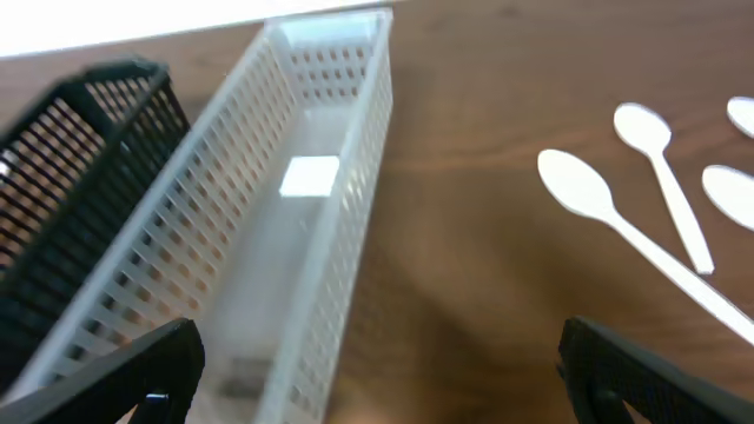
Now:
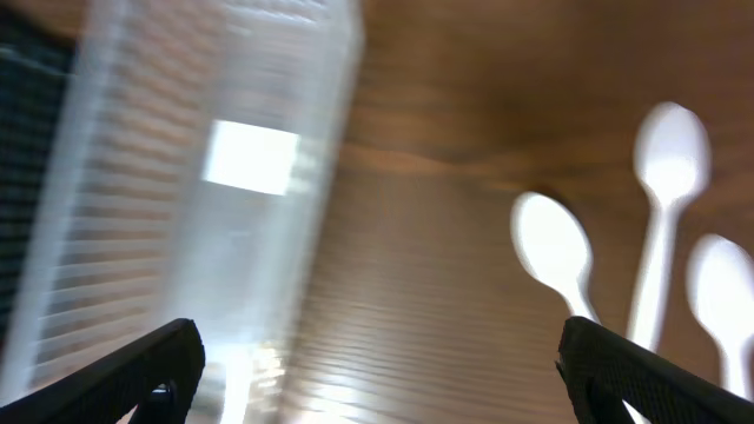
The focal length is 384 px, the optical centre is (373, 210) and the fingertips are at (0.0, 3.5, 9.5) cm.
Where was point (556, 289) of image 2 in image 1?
[596, 218]
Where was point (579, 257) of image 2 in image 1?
[604, 191]
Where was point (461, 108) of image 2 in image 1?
[474, 127]
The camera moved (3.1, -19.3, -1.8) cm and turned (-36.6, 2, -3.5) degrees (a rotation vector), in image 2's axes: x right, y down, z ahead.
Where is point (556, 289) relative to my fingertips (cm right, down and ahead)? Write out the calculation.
Same point in image 1: (596, 218)
Lens distortion: small
With the camera's turn undone = (596, 218) rotated by (36.6, -2, 3.5) degrees = (630, -42)
Disparity in y = -42 - 289 = -331 px
Pixels from centre = -42 - 210 = -252 px
Depth = (focal length * move down - pixels from centre * move ahead) / disparity = (384 * (-19.3) - (-252) * (-1.8)) / (-331) = (-7411.2 - 453.6) / (-331) = -7864.8 / (-331) = 23.8 cm
Right of the camera ~ 11.4 cm
Down from the camera ~ 5.0 cm
Offset = (right, down, depth) - fingertips = (11.4, 5.0, 23.8) - (0.0, 3.5, 9.5) = (11.4, 1.5, 14.3) cm
Between the fingers? no
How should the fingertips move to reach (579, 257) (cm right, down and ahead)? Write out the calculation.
Same point in image 1: (604, 191)
Lens distortion: small
With the camera's turn undone = (604, 191) rotated by (36.6, -2, 3.5) degrees = (655, -81)
Disparity in y = -81 - 257 = -338 px
Pixels from centre = -81 - 210 = -291 px
Depth = (focal length * move down - pixels from centre * move ahead) / disparity = (384 * (-19.3) - (-291) * (-1.8)) / (-338) = (-7411.2 - 523.8) / (-338) = -7935 / (-338) = 23.5 cm
Right of the camera = (x - centre x) * depth / focal length = (579 - 373) * 23.5 / 384 = 12.6 cm
Down from the camera = (y - centre y) * depth / focal length = (257 - 210) * 23.5 / 384 = 2.9 cm
Offset = (right, down, depth) - fingertips = (12.6, 2.9, 23.5) - (0.0, 3.5, 9.5) = (12.6, -0.6, 14.0) cm
Between the fingers? no
